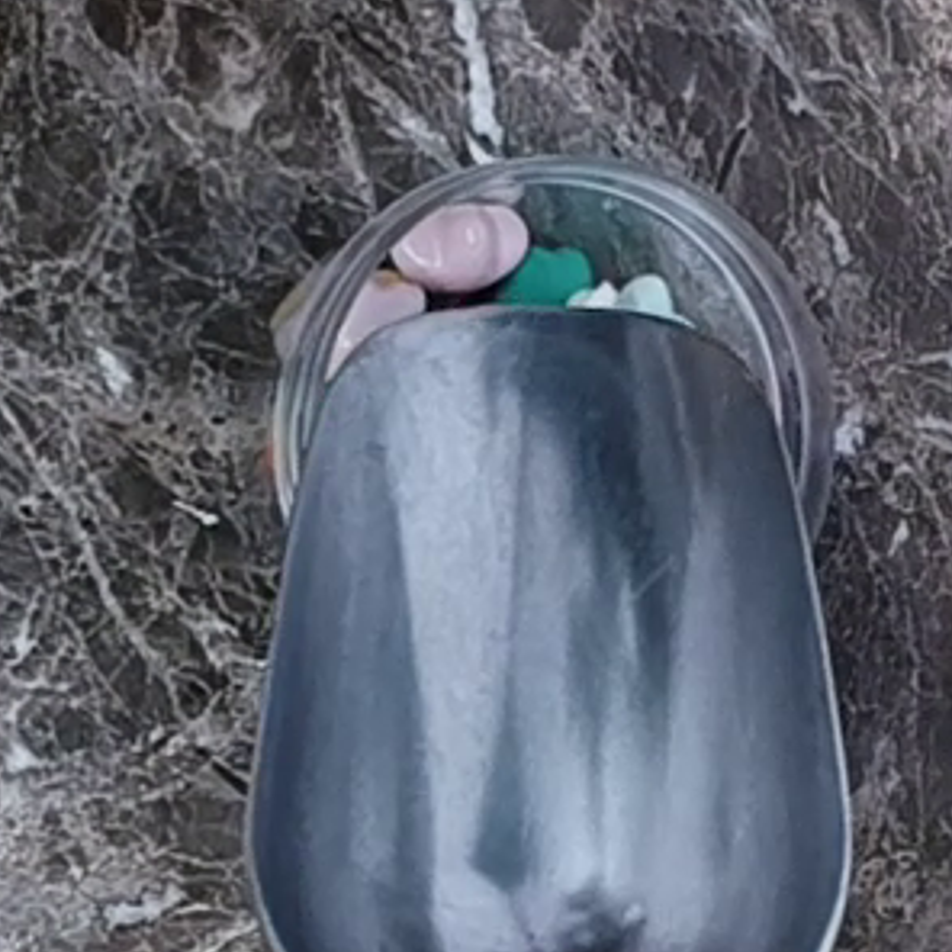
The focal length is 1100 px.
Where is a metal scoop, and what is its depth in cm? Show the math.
Location: (551, 824)
Edge pixels: (252, 844), (847, 844)
Size in the image = 847 - 252 = 595 px
True size ≈ 5.8 cm
Depth = focal length * true size / size in the image = 1100 * 5.8 / 595 = 10.7 cm
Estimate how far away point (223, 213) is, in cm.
18.1
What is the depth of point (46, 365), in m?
0.173
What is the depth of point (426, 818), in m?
0.100
